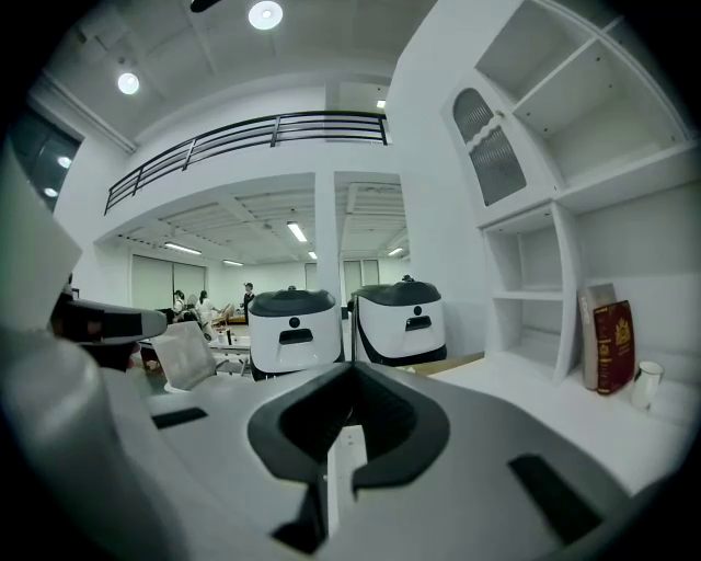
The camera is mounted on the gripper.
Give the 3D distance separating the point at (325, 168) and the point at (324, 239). 0.90 m.
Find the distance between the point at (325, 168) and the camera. 1.75 m.
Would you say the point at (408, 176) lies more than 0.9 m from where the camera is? Yep.
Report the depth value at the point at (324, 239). 1.72 m.
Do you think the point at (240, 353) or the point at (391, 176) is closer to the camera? The point at (240, 353).
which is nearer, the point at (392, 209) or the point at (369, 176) The point at (369, 176).
